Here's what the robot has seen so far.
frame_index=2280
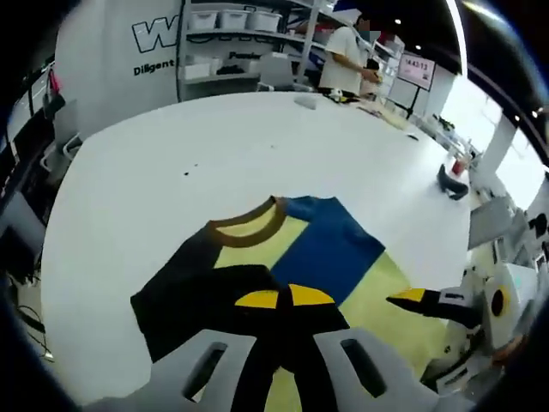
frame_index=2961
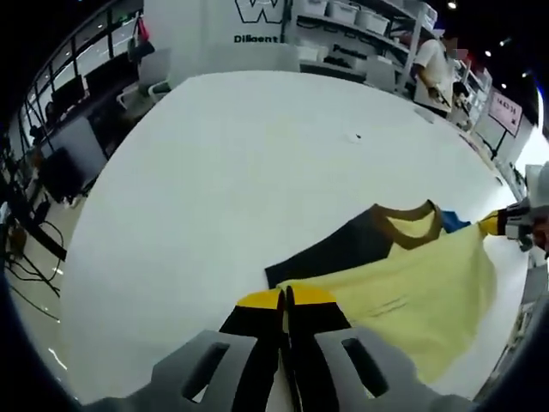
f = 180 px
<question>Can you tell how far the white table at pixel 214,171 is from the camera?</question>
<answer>Approximately 8.6 in.</answer>
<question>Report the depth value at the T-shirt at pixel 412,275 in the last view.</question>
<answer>That's 5.3 in.</answer>
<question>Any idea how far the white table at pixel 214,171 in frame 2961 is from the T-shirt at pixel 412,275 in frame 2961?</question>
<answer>Straight line: 10.0 in.</answer>
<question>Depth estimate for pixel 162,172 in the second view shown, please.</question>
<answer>It's about 8.4 in away.</answer>
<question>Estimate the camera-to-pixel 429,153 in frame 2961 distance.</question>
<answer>13.3 in.</answer>
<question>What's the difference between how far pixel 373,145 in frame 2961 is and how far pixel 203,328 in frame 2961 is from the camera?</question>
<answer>About 7.3 in further away.</answer>
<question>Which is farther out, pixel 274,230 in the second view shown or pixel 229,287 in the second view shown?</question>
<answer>Pixel 274,230 in the second view shown is further.</answer>
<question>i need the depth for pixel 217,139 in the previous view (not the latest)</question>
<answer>I'd say 18.1 in.</answer>
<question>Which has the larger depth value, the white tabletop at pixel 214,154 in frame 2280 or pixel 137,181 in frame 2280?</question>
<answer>the white tabletop at pixel 214,154 in frame 2280</answer>
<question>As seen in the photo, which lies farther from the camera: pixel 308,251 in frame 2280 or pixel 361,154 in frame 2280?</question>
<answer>Pixel 361,154 in frame 2280.</answer>
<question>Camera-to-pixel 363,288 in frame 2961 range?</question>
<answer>Its depth is about 5.0 in.</answer>
